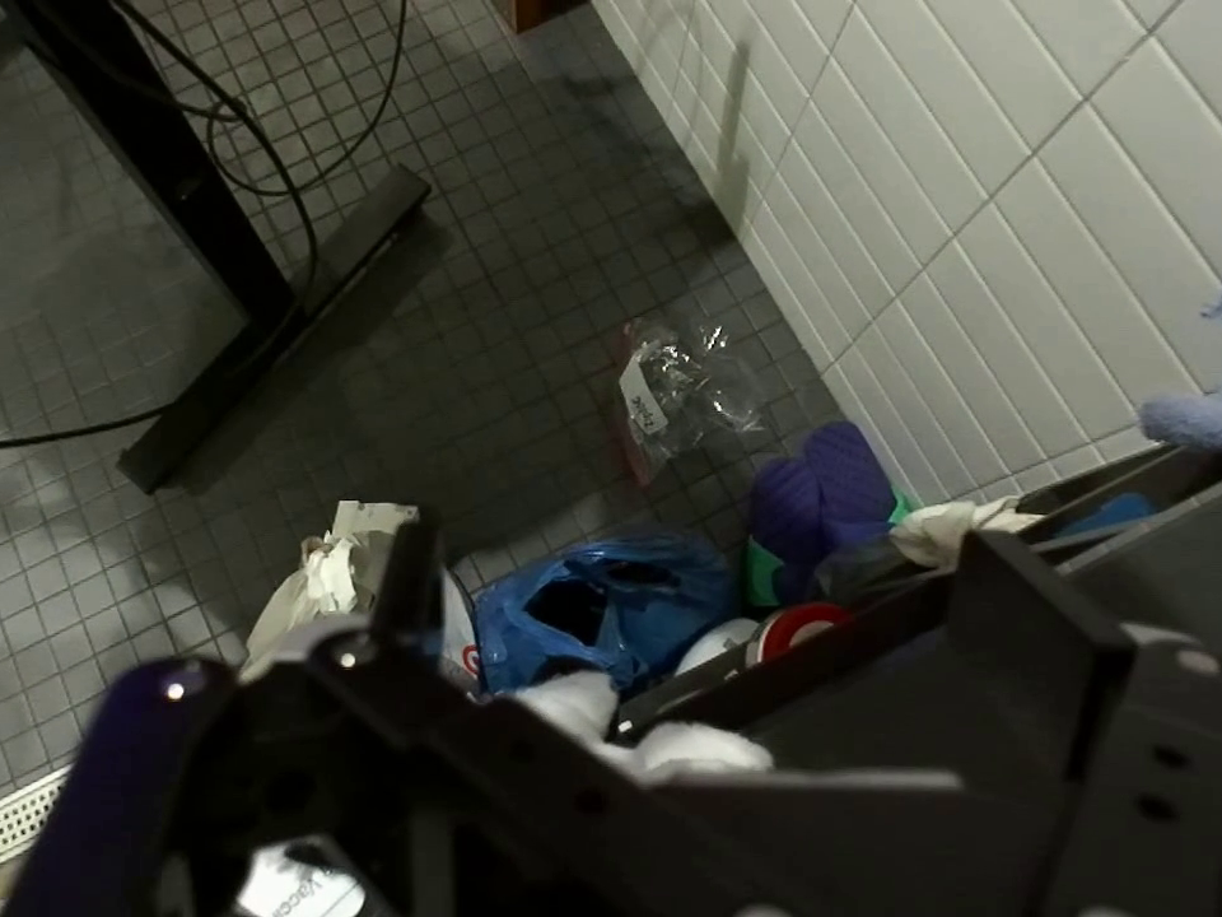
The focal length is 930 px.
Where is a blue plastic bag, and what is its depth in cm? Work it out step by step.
Location: (610, 606)
Endpoints: (478, 637), (735, 599)
Size in the image = sqrt((735 - 478)**2 + (637 - 599)**2) = 260 px
Actual size ~ 33.1 cm
Depth = focal length * actual size / size in the image = 930 * 33.1 / 260 = 118.4 cm
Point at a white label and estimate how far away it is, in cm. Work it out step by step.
Location: (644, 409)
Endpoints: (624, 369), (656, 433)
Size in the image = sqrt((656 - 624)**2 + (433 - 369)**2) = 72 px
Actual size ~ 9.8 cm
Depth = focal length * actual size / size in the image = 930 * 9.8 / 72 = 126.6 cm
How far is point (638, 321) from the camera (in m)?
1.375
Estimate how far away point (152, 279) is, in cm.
139.3
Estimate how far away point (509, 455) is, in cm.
133.1
